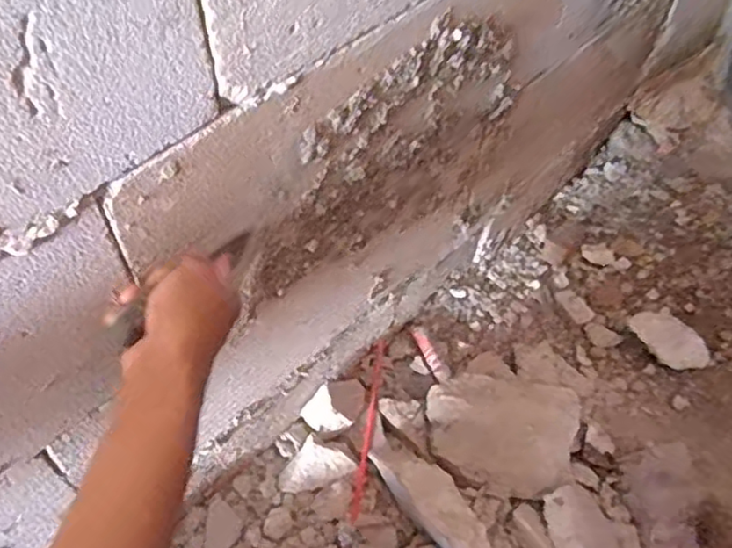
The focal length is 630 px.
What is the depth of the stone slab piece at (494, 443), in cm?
83.6
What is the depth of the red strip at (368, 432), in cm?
87.6
